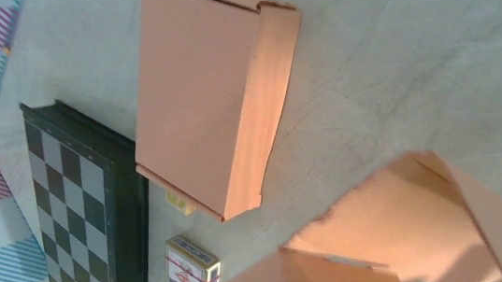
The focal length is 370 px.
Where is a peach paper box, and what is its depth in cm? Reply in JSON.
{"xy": [218, 45], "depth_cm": 22.4}
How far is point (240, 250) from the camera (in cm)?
33.2
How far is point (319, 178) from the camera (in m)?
0.260
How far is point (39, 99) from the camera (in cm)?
47.9
